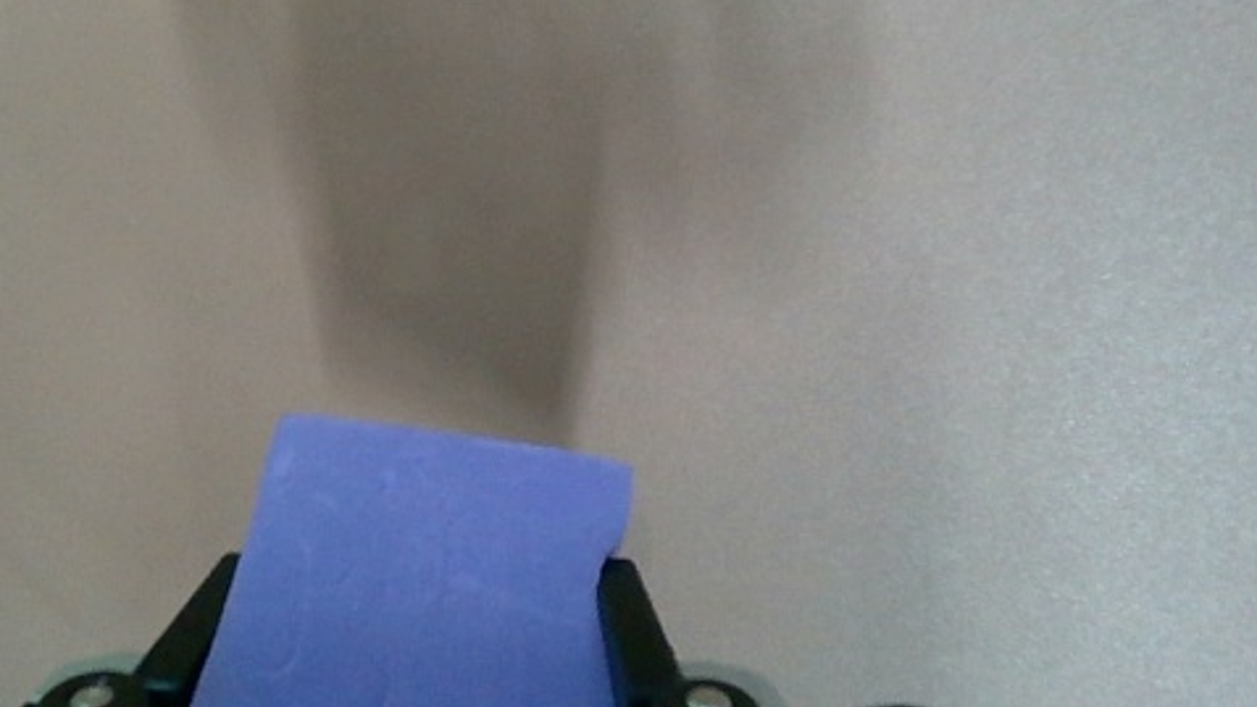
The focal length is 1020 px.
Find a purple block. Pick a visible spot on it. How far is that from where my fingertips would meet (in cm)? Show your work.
Where the fingertips would meet: at (428, 640), depth ≈ 16.4 cm
Purple block: at (411, 626), depth ≈ 13.3 cm
Forward = object depth - fingertip depth = 13.3 - 16.4 = -3.1 cm
Right of the fingertips ≈ 0.0 cm
Down from the fingertips ≈ -1.4 cm
Straight-line distance = √(forward² + right² + down²) = √((-3.1)² + 0.0² + (-1.4)²) = 3.4 cm
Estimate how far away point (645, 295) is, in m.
0.21
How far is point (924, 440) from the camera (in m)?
0.20
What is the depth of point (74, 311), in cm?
27.4
